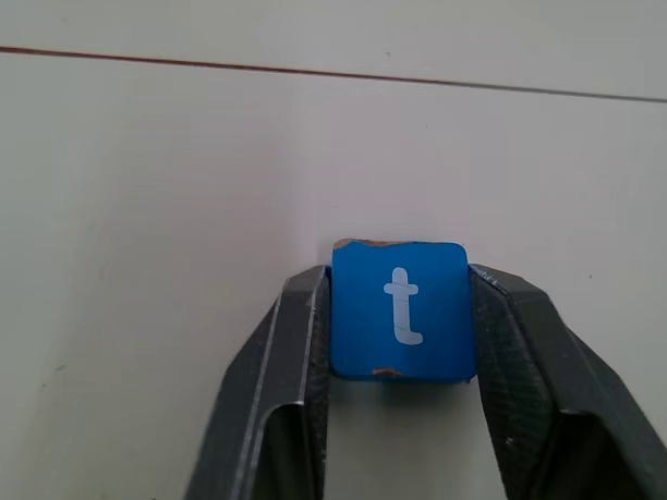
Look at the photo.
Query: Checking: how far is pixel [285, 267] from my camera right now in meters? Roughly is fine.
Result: approx. 0.11 metres
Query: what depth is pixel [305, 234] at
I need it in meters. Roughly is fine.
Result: approx. 0.11 metres
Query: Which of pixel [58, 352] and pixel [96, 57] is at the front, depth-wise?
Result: pixel [58, 352]
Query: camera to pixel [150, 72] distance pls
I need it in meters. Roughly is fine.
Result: approx. 0.13 metres
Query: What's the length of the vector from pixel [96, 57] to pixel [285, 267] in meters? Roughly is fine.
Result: approx. 0.09 metres
